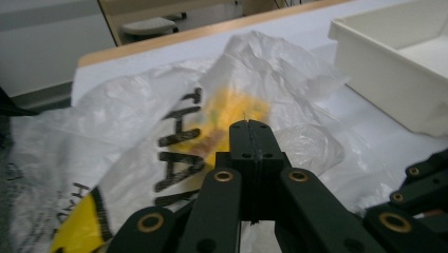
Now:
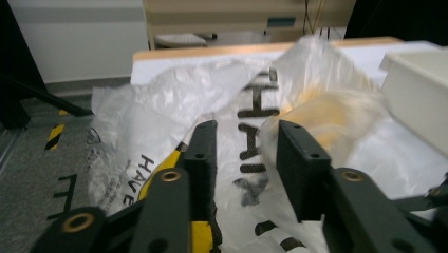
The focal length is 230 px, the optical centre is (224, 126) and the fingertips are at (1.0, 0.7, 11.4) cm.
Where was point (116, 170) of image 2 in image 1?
[46, 203]
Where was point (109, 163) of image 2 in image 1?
[36, 198]
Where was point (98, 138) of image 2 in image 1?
[19, 173]
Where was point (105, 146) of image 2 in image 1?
[28, 180]
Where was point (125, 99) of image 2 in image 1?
[45, 127]
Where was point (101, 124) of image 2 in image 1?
[22, 158]
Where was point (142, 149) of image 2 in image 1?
[73, 176]
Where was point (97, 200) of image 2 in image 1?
[20, 242]
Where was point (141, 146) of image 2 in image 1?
[71, 173]
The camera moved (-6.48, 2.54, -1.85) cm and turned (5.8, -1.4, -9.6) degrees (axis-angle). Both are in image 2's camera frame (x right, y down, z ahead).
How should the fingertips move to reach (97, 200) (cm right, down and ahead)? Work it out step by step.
Same point in image 1: (20, 242)
Lens distortion: small
Corrected for the turn = (20, 242) rotated by (-5.8, 1.4, 9.6) degrees = (1, 232)
Shift in x = 1 - 97 = -96 px
Pixels from centre = 1 - 224 = -223 px
Depth = (focal length · move right - pixels from centre · move ahead) / shift = (230 · (-6.48) - (-223) · (-1.85)) / (-96) = (-1490.4 - 412.55) / (-96) = -1902.95 / (-96) = 19.8 cm
Right of the camera = (x - centre x) · depth / focal length = (97 - 224) · 19.8 / 230 = -10.9 cm
Down from the camera = (y - centre y) · depth / focal length = (200 - 126) · 19.8 / 230 = 6.4 cm
From the fingertips = (right, down, depth) - fingertips = (-10.9, 6.4, 19.8) - (1.0, 0.7, 11.4) = (-11.9, 5.7, 8.4) cm
If I closed now, would that point be between the fingertips? no
